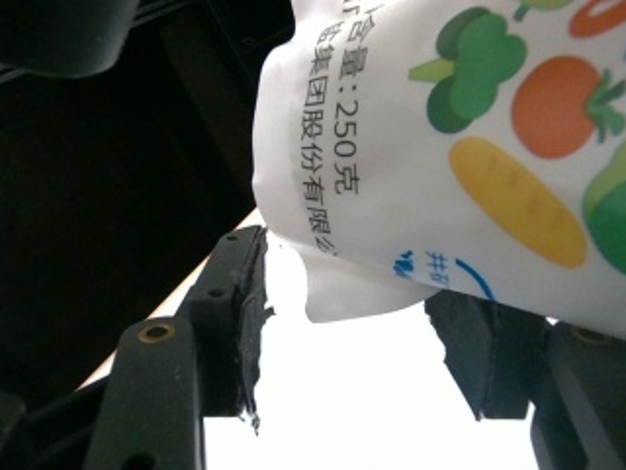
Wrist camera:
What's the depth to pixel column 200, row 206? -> about 51.0 inches
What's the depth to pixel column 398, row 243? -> about 2.9 inches
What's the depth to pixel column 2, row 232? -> about 36.8 inches
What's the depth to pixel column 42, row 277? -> about 38.7 inches
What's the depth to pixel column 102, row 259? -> about 42.6 inches
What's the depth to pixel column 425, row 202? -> about 2.6 inches
